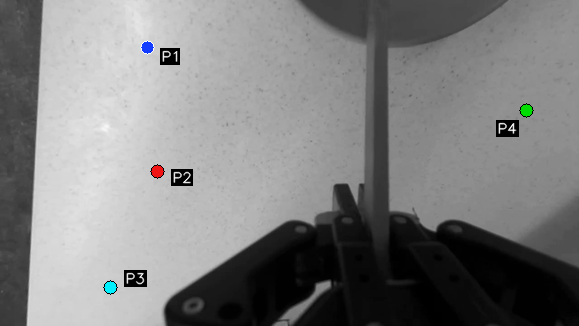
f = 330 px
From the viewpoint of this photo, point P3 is 48 cm away.
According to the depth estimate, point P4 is 33 cm from the camera.
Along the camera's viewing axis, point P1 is 28 cm out.
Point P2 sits 36 cm from the camera.
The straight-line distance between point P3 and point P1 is 37 cm.
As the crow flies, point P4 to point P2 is 38 cm.
